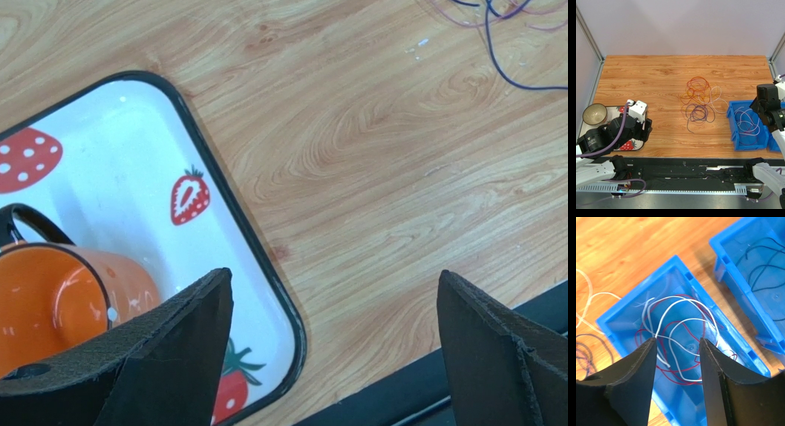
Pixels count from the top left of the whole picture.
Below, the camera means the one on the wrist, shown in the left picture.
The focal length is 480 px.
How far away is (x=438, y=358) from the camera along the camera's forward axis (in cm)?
34.3

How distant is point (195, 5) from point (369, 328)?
28.7 cm

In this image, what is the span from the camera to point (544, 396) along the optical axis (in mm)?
68

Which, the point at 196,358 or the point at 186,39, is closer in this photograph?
the point at 196,358

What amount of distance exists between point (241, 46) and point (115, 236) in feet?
0.57

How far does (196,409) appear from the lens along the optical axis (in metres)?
0.11

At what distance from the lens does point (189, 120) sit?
36.7cm

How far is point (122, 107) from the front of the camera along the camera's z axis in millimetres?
381

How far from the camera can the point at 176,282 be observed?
14.34 inches

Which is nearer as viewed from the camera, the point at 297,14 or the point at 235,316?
the point at 235,316

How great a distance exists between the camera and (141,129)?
1.248 ft

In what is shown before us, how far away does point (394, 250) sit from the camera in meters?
0.35

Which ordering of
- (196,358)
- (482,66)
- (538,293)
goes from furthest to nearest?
(482,66) > (538,293) > (196,358)

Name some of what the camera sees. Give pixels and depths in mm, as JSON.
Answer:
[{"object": "strawberry-print tray", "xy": [223, 240], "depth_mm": 363}, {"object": "orange mug", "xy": [45, 307], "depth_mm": 354}]

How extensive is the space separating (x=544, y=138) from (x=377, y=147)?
0.13 m

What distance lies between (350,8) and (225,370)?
11.48 inches

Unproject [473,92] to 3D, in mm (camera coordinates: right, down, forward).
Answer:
(146, -94, 359)

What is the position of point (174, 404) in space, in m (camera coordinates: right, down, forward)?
(-0.021, 0.038, 0.097)
